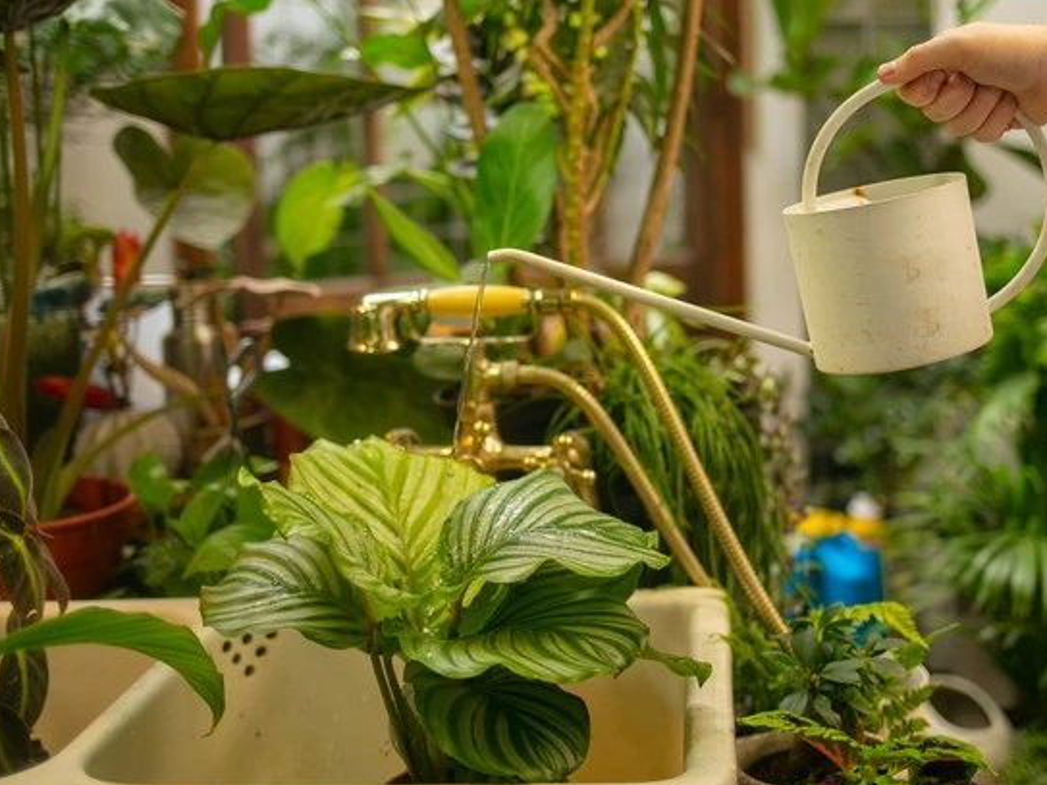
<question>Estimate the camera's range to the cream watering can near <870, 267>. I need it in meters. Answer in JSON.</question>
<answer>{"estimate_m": 1.306}</answer>
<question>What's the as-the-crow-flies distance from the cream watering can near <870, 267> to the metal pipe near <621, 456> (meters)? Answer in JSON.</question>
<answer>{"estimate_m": 0.321}</answer>
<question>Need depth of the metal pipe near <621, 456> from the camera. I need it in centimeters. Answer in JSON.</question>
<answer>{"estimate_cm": 154.6}</answer>
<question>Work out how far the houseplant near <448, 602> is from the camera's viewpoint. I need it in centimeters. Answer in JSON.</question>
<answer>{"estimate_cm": 129.4}</answer>
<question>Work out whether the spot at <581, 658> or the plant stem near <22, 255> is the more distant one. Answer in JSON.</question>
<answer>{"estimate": "plant stem near <22, 255>"}</answer>
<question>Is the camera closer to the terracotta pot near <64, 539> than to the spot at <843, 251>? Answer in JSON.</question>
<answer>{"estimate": false}</answer>
